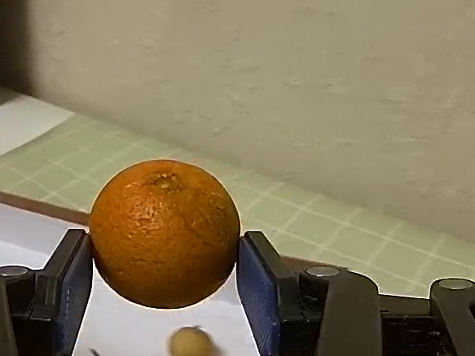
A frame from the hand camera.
Operator: Is the measured width of the brownish fruit at (x=164, y=225) above 0.07 metres?
1) Yes
2) No
Robot: 2
Operator: Must the brownish fruit at (x=164, y=225) go left or right to be in the horizontal centre of the picture?
1) left
2) right
Robot: 2
